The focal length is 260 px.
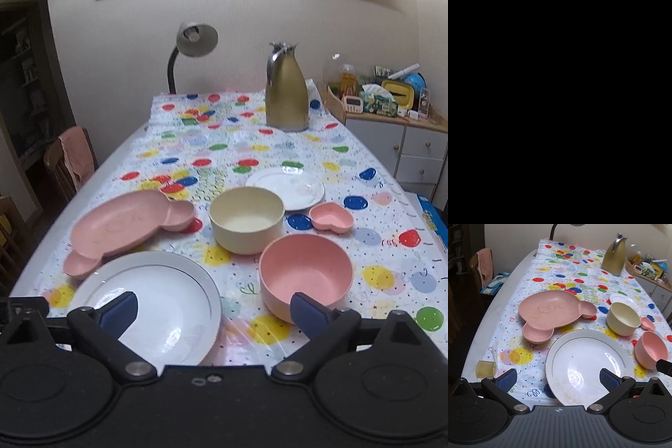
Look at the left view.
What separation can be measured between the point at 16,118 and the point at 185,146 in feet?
10.525

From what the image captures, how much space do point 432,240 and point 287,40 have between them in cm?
101.5

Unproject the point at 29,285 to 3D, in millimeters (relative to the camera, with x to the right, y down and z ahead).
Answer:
(-349, 108, 354)

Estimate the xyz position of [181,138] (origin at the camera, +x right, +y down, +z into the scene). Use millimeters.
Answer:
(-126, -261, 742)

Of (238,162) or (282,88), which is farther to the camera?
(282,88)

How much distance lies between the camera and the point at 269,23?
0.856 metres

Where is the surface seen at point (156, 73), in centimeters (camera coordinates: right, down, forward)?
(-30.8, -70.7, 102.1)

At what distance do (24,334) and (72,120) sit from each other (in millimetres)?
2949

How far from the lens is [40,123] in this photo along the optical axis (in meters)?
2.527

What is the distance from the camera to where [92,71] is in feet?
3.256

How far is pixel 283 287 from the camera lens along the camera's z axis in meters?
0.318

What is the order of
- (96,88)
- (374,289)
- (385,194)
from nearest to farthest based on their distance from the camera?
(374,289), (385,194), (96,88)

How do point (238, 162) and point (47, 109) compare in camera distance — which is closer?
point (238, 162)

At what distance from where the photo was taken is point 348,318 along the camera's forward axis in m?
0.080

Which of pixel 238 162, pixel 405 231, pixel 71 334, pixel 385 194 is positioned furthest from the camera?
pixel 238 162

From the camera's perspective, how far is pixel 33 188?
242.0cm

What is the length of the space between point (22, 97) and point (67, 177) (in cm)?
272.2

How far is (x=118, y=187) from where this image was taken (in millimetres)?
576

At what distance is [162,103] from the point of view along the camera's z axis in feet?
3.015

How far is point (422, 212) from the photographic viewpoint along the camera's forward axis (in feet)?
2.716

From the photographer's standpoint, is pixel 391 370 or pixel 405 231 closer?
pixel 391 370

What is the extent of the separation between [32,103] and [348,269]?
374.7 centimetres

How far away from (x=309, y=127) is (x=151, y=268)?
685 millimetres
